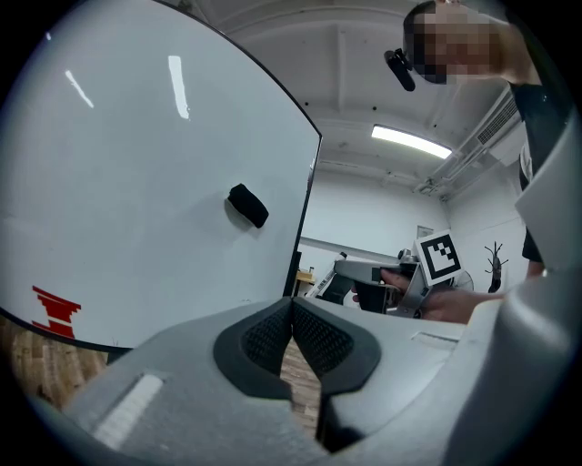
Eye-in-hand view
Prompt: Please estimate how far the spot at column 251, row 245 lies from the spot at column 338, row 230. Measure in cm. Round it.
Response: Approximately 267 cm.

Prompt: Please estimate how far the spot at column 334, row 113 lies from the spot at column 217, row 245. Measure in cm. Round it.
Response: Approximately 272 cm.

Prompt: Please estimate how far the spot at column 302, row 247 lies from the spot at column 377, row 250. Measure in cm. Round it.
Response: Approximately 160 cm.

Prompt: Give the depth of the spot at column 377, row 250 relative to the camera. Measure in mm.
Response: The depth is 2541 mm.

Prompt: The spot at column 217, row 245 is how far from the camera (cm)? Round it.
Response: Around 31 cm.

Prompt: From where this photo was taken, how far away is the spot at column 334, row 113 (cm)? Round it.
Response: About 186 cm from the camera.

